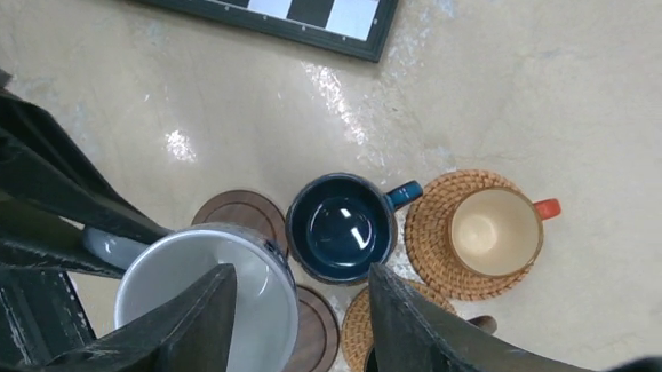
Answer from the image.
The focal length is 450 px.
### The woven coaster at pixel <435, 262> lands on which side, right or left, if the image is flipped top-to-bottom?
right

### If the camera wanted to lean toward the pale ceramic teacup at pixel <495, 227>, which way would it lean, left or right?
right

### Would the pale ceramic teacup be in the half of this photo touching the neighbouring image if the neighbour went on the right?
yes

### Turned upside down by a half turn, would the image show the woven coaster at pixel <435, 262> in its right half?
no

